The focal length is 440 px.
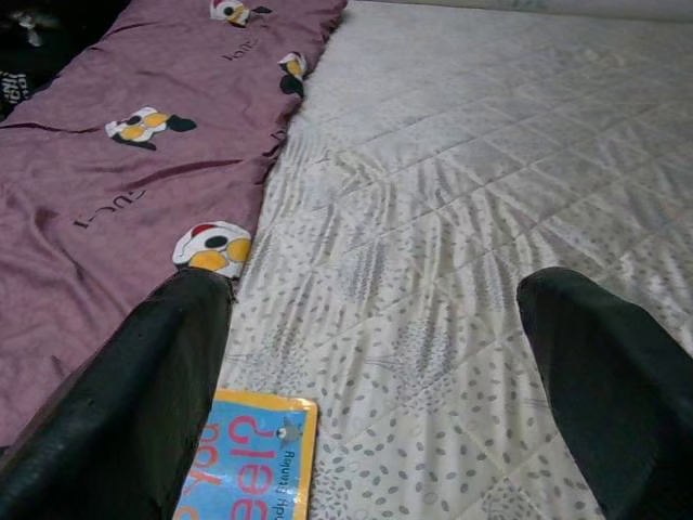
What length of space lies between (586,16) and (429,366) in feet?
3.727

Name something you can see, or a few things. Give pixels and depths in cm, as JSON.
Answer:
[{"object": "book", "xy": [253, 470], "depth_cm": 35.2}]

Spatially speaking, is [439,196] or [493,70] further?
[493,70]

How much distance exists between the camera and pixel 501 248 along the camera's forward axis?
21.20 inches

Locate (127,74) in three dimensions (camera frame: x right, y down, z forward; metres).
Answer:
(-0.411, -0.338, 0.815)

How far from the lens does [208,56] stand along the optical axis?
85.2cm

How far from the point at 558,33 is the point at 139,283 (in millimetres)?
1081

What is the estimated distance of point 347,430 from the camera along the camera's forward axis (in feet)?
1.258

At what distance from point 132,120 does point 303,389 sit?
1.770 feet

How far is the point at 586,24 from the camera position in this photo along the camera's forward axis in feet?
3.574

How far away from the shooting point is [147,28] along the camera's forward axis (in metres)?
0.929

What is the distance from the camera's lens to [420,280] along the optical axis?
0.502 metres

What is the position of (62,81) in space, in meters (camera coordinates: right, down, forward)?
(-0.521, -0.317, 0.800)

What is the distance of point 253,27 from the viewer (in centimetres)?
95.0

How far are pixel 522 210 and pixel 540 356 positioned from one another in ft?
1.760

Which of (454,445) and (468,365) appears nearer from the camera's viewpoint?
(454,445)

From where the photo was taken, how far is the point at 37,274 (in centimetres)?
47.2

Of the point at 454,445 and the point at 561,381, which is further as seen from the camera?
the point at 454,445
